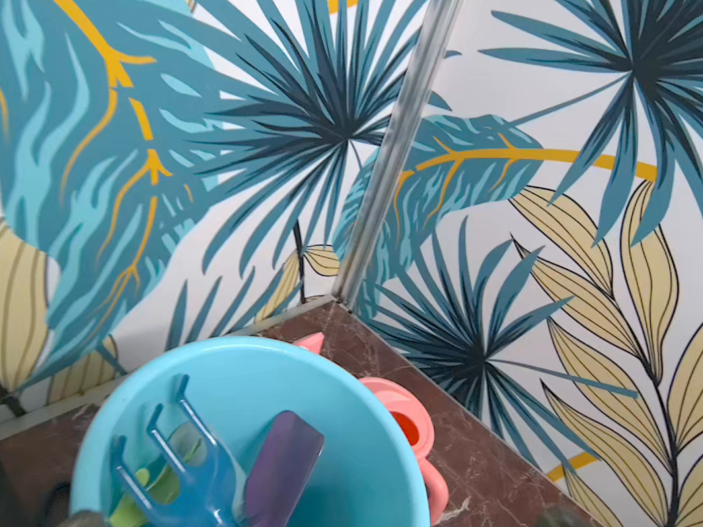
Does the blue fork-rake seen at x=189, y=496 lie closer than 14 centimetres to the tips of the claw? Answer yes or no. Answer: No
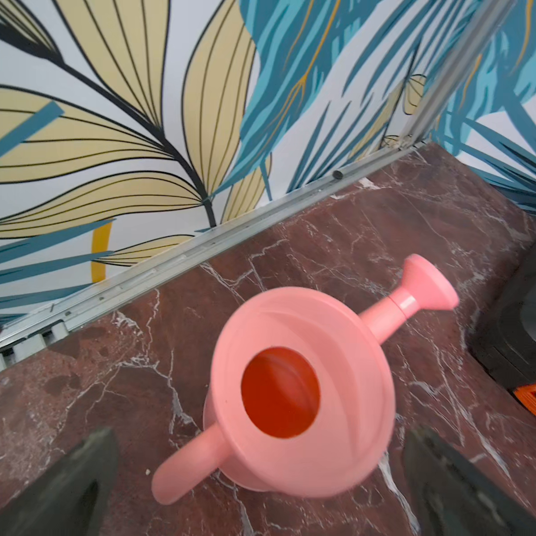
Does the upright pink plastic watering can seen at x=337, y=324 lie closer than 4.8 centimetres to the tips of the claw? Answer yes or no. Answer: No
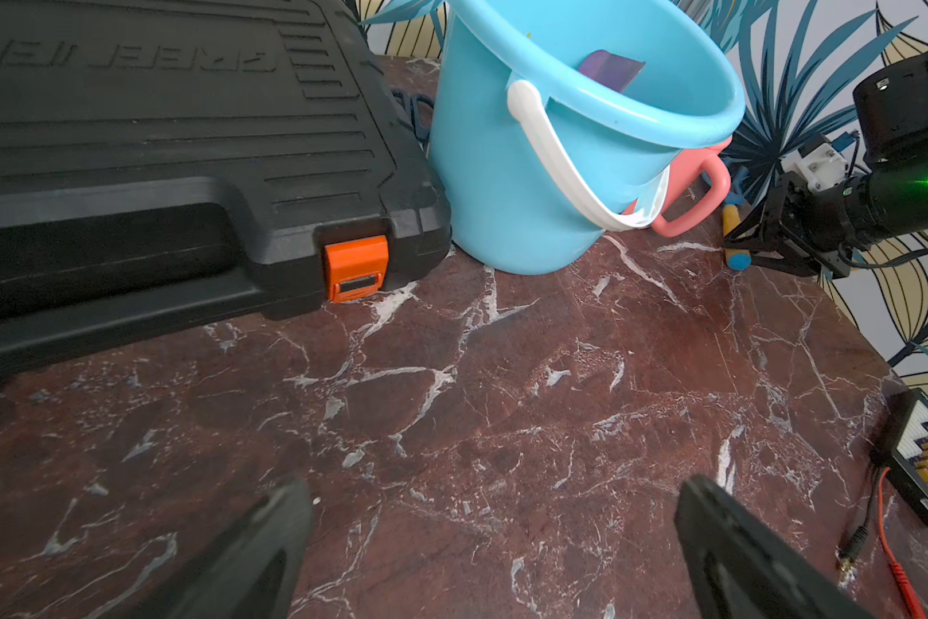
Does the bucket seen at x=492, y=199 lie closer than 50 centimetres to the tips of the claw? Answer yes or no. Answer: Yes
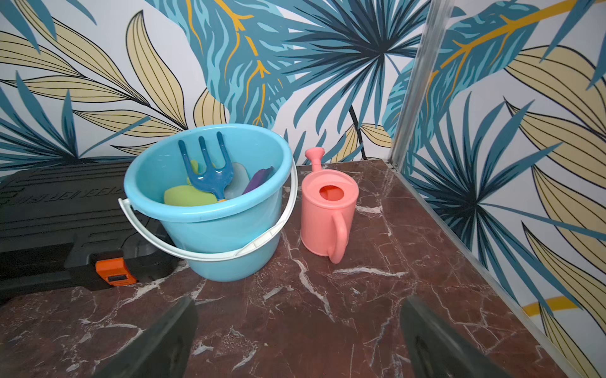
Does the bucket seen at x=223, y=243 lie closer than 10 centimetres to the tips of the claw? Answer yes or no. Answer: No
